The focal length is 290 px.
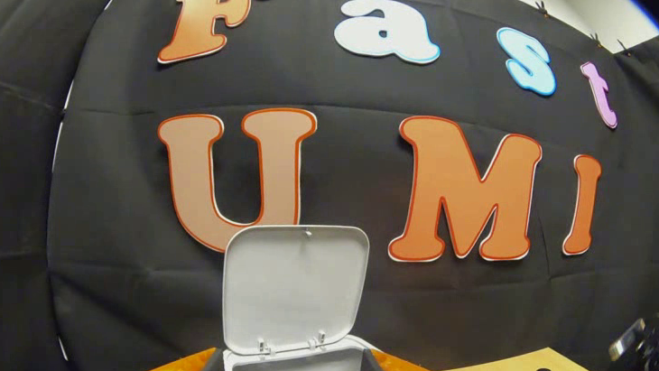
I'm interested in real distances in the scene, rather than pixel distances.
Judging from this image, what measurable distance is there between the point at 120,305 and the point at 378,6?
3.482 ft

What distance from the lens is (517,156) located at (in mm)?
562

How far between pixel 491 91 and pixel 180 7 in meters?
0.842

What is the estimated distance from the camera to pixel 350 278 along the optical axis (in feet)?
1.345

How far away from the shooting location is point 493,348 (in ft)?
1.980

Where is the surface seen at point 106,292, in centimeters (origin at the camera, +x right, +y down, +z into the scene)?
(-52.2, 27.6, 48.9)

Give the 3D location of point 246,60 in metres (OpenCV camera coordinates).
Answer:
(-0.172, -0.320, 0.572)

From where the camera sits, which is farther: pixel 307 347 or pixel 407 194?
pixel 407 194

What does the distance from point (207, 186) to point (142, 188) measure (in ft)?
0.537

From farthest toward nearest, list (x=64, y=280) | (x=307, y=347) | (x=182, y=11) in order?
(x=182, y=11) > (x=64, y=280) > (x=307, y=347)

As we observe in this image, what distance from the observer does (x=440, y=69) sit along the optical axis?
1.914 ft

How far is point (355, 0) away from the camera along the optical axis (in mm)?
605

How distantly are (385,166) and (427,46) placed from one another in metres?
0.362

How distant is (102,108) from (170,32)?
0.937 ft

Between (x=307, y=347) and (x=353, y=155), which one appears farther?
(x=353, y=155)

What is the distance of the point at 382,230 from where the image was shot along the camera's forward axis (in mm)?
556

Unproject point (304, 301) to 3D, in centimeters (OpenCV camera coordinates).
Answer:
(-3.2, 18.6, 37.6)

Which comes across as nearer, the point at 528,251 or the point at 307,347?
the point at 307,347

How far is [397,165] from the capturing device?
0.556m

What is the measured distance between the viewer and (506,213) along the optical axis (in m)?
0.559

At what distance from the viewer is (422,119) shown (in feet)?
1.840

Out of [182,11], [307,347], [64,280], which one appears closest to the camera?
[307,347]

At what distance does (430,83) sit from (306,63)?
0.271 meters
